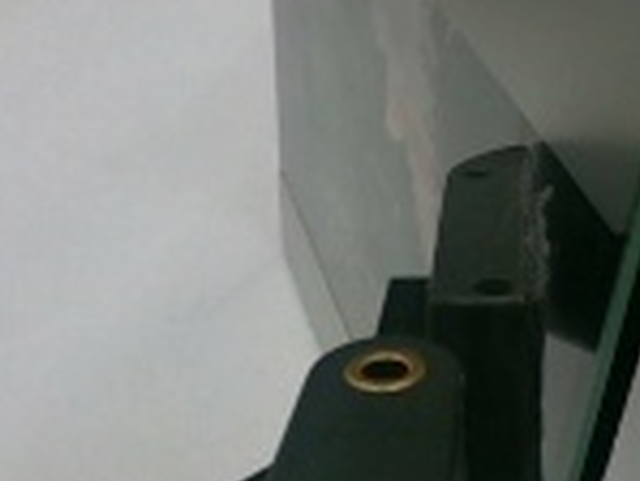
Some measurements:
I want to know how far the point at (45, 182) is from the camera.
=> 13.3 inches
Compare the depth of the point at (457, 401) and the point at (246, 2). Which is farther?
=> the point at (246, 2)
When you look at this photo, can you tell me which of the two, the point at (277, 212) or the point at (629, 182), is positioned farther away from the camera that took it?
=> the point at (277, 212)
Depth check: which is nearer the camera, the point at (173, 53) or the point at (384, 388)?
=> the point at (384, 388)
Length of the straight line joining the point at (173, 53) and the point at (277, 212)?
=> 4.4 inches
I need the actual distance from the point at (629, 182) to the point at (45, 182), not the on-screen one.
=> 11.1 inches
